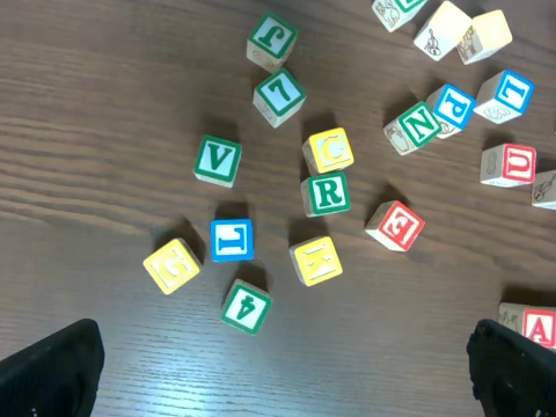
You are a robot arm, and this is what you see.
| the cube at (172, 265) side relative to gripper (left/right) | left |
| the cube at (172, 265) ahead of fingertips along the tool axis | 154 mm |
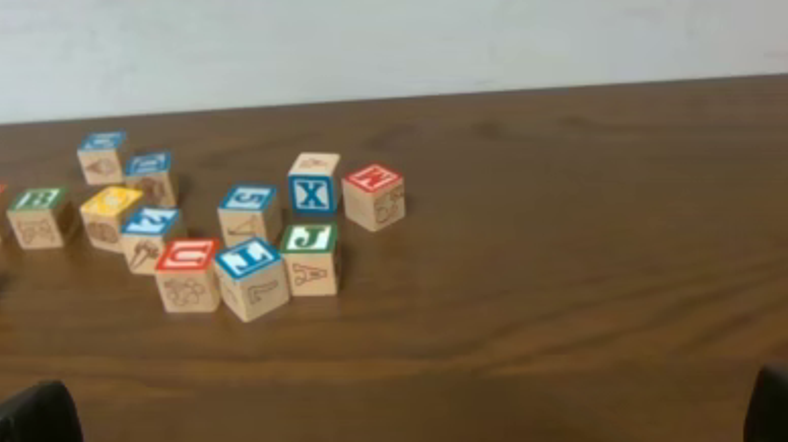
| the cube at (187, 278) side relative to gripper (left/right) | left |
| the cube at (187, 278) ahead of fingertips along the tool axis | 237 mm |
